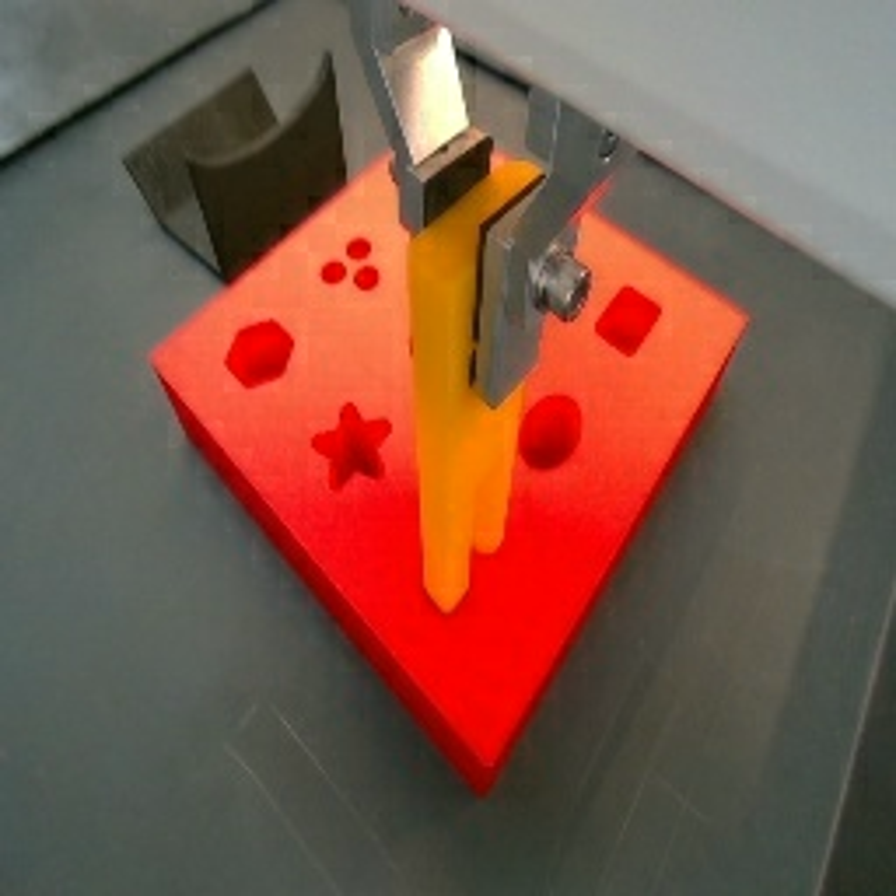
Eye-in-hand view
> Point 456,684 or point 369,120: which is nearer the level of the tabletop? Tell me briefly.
The one that's lower is point 369,120.
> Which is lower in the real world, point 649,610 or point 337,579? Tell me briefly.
Of point 649,610 and point 337,579, point 649,610 is lower.
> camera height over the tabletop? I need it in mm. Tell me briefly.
The lens's height over the tabletop is 259 mm.
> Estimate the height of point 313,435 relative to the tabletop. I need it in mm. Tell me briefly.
Point 313,435 is 49 mm above the tabletop.
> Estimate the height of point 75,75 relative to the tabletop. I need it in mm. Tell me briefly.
Point 75,75 is 19 mm above the tabletop.
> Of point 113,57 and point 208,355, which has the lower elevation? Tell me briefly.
Of point 113,57 and point 208,355, point 113,57 is lower.
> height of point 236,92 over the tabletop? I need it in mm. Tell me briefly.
Relative to the tabletop, the height of point 236,92 is 33 mm.
